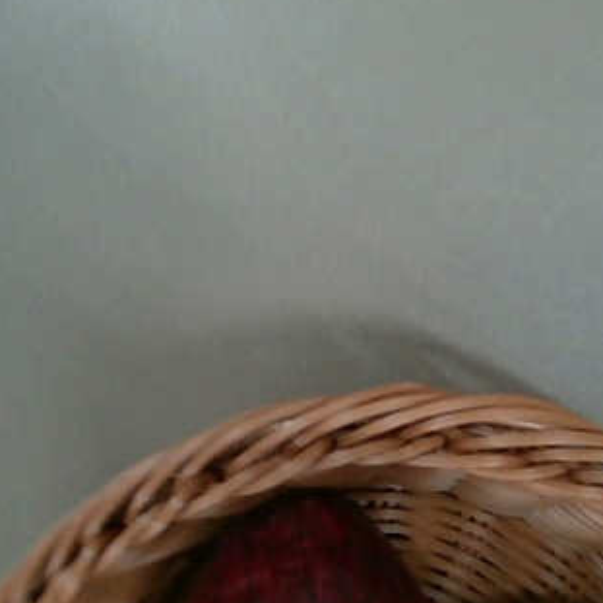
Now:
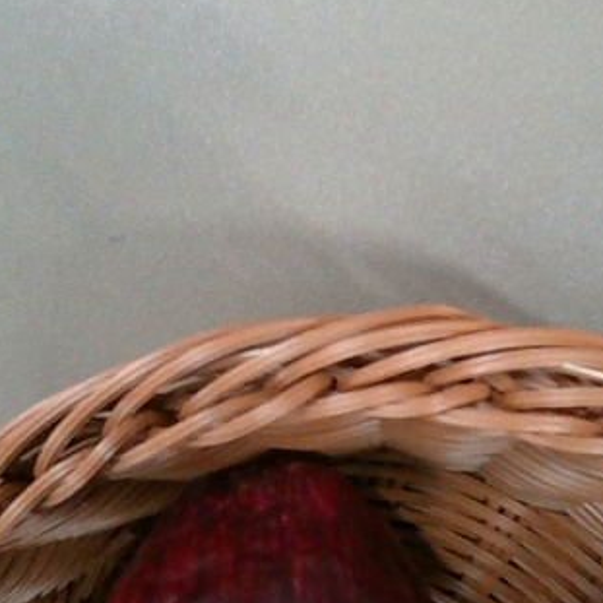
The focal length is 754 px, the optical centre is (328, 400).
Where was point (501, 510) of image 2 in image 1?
[470, 521]
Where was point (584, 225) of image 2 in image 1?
[519, 295]
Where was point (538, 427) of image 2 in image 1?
[480, 464]
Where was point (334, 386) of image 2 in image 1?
[335, 445]
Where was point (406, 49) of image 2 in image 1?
[370, 172]
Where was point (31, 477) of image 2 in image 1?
[123, 525]
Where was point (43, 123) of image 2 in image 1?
[93, 245]
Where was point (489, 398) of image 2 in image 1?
[445, 445]
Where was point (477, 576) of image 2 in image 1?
[456, 574]
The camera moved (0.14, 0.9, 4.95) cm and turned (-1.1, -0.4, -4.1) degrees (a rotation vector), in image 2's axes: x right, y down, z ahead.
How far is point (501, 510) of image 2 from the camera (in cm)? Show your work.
Same point in image 1: (470, 521)
Lens distortion: small
Without the rotation = (470, 521) rotated by (1.1, 0.4, 4.1) degrees = (467, 516)
Disparity in x = 467 - 501 = -34 px
Pixels from centre = 467 - 328 = 139 px
Depth = (focal length × move right - pixels from centre × move ahead) / disparity = (754 × 0.14 - 139 × 4.95) / (-34) = (105.56 - 688.05) / (-34) = -582.49 / (-34) = 17.1 cm
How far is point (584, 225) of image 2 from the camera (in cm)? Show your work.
Same point in image 1: (519, 295)
Lens distortion: small
Without the rotation = (519, 295) rotated by (1.1, 0.4, 4.1) degrees = (533, 294)
Disparity in y = 294 - 225 = 69 px
Pixels from centre = 294 - 400 = -106 px
Depth = (focal length × move down - pixels from centre × move ahead) / disparity = (754 × 0.9 - (-106) × 4.95) / 69 = (678.6 - (-524.7)) / 69 = 1203.3 / 69 = 17.4 cm
